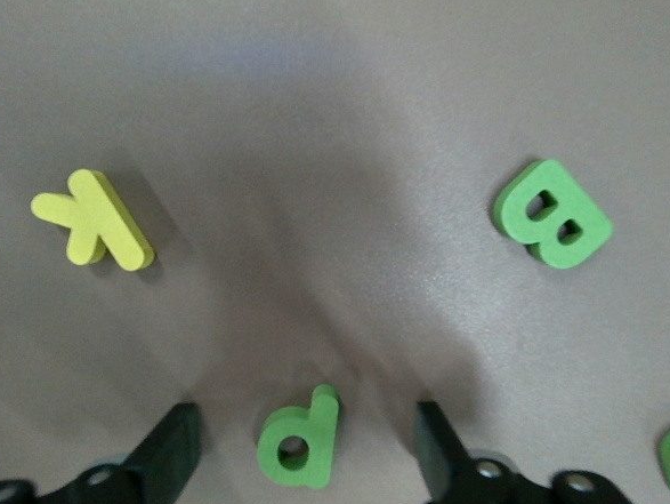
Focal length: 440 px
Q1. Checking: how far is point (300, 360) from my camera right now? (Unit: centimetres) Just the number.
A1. 14.2

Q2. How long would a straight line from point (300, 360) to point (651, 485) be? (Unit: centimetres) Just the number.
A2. 12.4

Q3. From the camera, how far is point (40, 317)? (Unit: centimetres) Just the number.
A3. 14.1

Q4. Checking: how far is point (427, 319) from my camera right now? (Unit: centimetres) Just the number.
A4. 14.0

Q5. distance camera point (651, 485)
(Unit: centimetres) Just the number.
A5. 14.5

